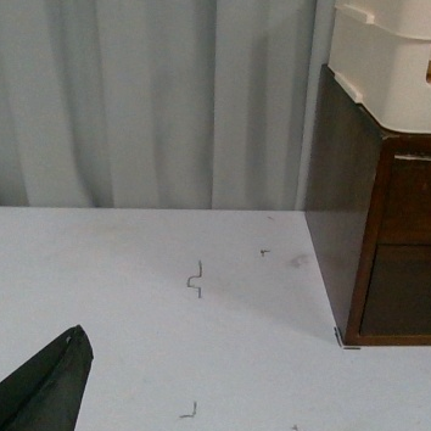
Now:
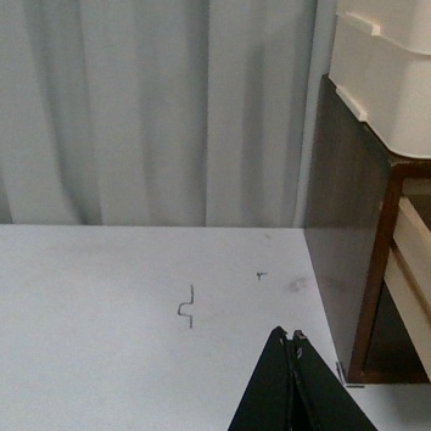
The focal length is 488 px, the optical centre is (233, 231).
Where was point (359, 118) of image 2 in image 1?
[355, 100]
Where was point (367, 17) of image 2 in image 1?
[362, 8]
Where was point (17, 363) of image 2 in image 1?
[40, 328]
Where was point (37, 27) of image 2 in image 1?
[56, 19]
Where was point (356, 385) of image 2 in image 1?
[352, 347]
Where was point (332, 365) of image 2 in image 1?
[331, 331]
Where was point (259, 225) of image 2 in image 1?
[263, 208]
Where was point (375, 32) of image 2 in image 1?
[369, 20]
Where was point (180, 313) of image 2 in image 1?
[190, 285]
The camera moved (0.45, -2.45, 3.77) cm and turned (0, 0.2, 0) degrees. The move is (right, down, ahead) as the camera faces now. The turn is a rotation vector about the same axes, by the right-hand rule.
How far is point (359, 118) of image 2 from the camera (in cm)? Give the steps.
In image 1: (355, 100)
Lens distortion: small
Corrected for the turn = (355, 100) rotated by (0, -0.2, 0) degrees = (353, 100)
Parallax in y = 100 - 118 = -18 px
Pixels from centre = 100 - 231 = -131 px
Depth = (focal length × move down - pixels from centre × move ahead) / parallax = (488 × (-2.45) - (-131) × 3.77) / (-18) = (-1195.6 - (-493.87)) / (-18) = -701.73 / (-18) = 39.0 cm
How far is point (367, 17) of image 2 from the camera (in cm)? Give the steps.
In image 1: (362, 8)
Lens distortion: small
Corrected for the turn = (362, 8) rotated by (0, -0.2, 0) degrees = (360, 8)
Parallax in y = 8 - 17 = -9 px, too small to triangulate
Estimated depth ≈ 39.6 cm
